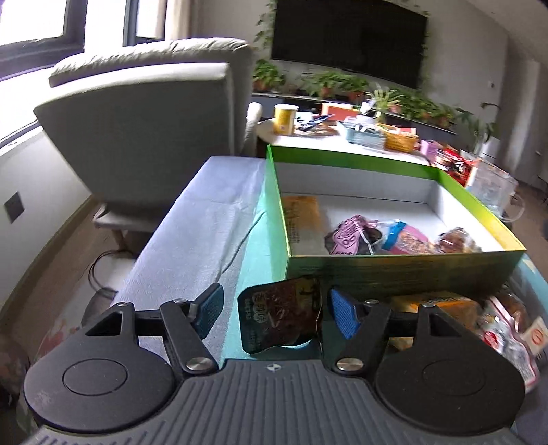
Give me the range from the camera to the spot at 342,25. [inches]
72.4
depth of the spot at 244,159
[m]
0.440
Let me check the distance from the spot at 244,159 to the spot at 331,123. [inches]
30.5
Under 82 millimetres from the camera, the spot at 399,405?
Yes.
